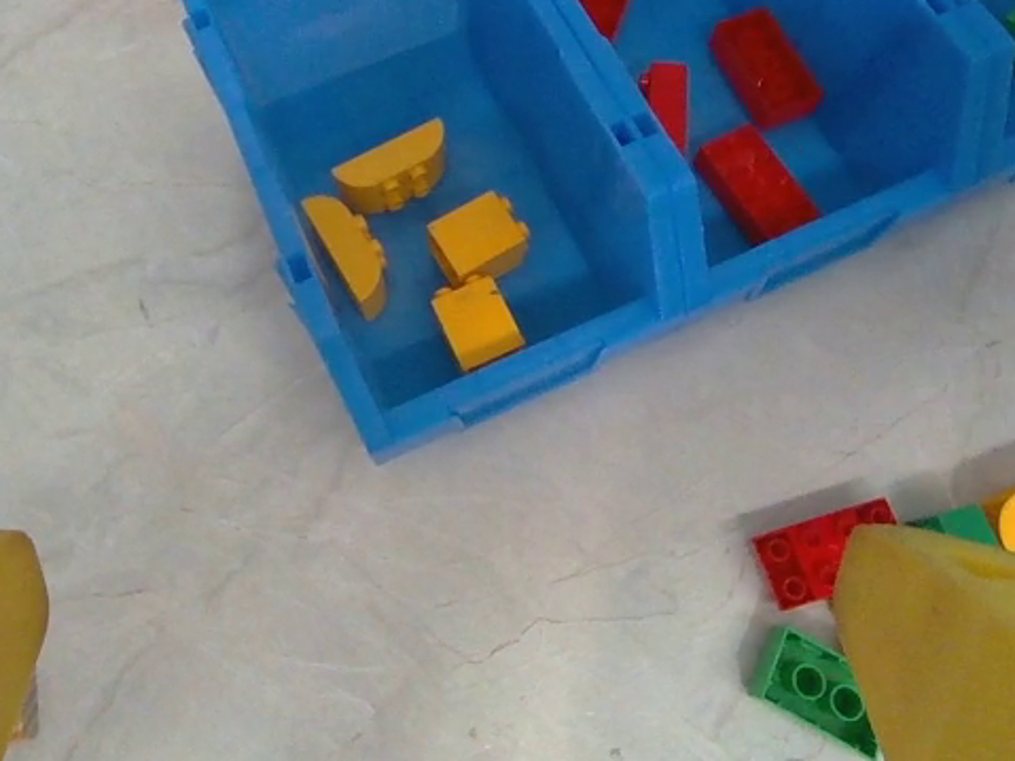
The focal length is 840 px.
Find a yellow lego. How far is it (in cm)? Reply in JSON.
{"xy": [477, 236], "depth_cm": 41.1}
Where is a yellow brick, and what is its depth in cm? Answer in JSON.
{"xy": [473, 314], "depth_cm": 39.4}
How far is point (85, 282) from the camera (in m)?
0.452
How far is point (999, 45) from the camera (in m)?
0.345
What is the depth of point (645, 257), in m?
0.354
